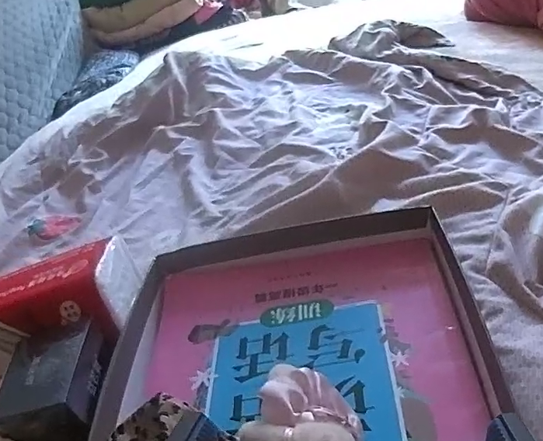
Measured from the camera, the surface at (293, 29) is 1.33 m away.
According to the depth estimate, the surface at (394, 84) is 0.64 m from the camera.
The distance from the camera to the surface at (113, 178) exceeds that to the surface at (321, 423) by 0.49 m.
